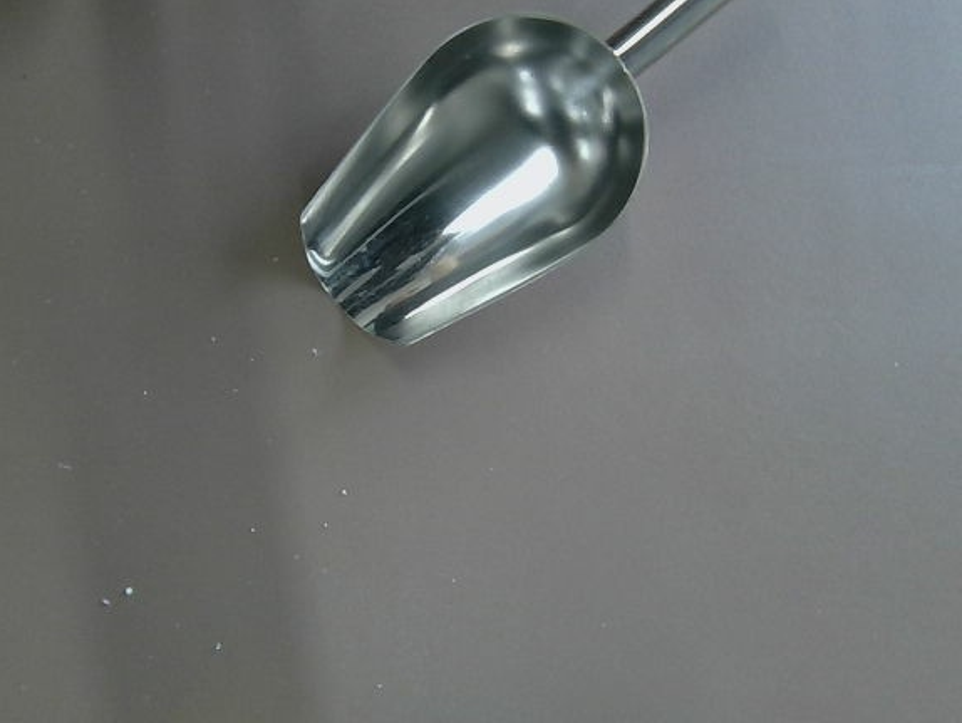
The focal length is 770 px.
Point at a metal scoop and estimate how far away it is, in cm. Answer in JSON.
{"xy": [501, 160], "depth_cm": 31.5}
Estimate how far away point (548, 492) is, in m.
0.345
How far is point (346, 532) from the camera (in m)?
0.342
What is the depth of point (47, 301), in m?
0.335
